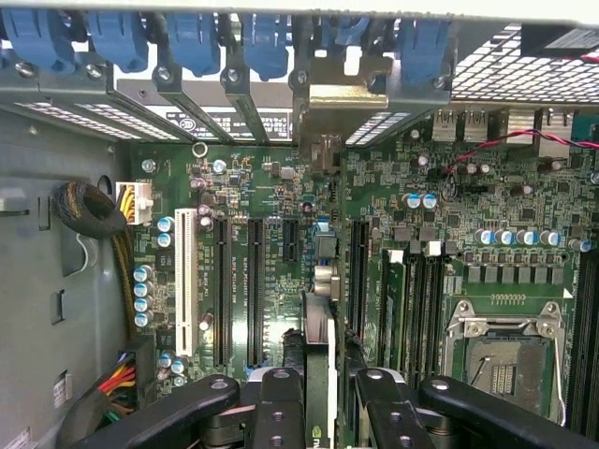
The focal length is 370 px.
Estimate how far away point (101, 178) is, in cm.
20.1
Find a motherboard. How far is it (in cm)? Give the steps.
Location: (454, 262)
Opposite edges: (135, 246), (579, 275)
Size in the image = sqrt((579 - 135)^2 + (275 - 246)^2) = 445 px
Real size: about 27.4 cm
Depth = focal length * real size / size in the image = 370 * 27.4 / 445 = 22.8 cm
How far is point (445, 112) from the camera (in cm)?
20.1
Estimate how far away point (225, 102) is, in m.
0.13
